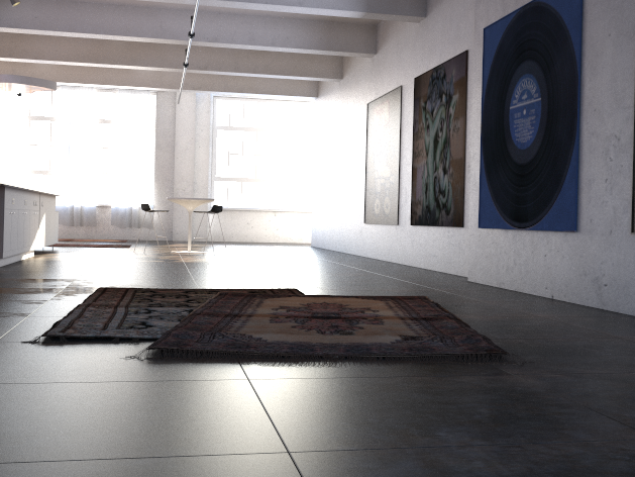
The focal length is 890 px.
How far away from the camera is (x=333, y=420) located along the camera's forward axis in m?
2.81

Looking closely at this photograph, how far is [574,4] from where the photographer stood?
7.23m

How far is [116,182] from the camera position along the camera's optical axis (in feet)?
74.2

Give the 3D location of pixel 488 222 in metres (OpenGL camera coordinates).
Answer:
(1.76, 0.16, -9.11)

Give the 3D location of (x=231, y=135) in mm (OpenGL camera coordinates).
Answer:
(-2230, 2678, -23493)

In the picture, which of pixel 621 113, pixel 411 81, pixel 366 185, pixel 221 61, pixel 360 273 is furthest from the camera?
pixel 221 61

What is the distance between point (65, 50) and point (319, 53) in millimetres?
5116

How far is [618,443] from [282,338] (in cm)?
221

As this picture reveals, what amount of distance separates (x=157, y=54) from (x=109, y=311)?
12461mm

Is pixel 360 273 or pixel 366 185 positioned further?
pixel 366 185

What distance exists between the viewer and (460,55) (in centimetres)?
1076

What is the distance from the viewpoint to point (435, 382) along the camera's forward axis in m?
3.50

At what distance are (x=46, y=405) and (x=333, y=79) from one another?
1552cm

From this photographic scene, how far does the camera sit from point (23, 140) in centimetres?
2246

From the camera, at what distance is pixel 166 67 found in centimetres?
1738

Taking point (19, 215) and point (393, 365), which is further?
point (19, 215)

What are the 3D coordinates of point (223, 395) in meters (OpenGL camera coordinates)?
(-0.33, -0.55, -3.19)

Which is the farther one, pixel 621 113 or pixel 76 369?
pixel 621 113

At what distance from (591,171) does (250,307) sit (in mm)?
2919

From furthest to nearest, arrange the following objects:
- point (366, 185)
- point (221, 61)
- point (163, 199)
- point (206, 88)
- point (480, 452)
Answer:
point (163, 199), point (206, 88), point (221, 61), point (366, 185), point (480, 452)

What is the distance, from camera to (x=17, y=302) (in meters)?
6.36

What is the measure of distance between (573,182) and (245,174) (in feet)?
55.4

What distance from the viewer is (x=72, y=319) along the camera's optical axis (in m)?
5.10
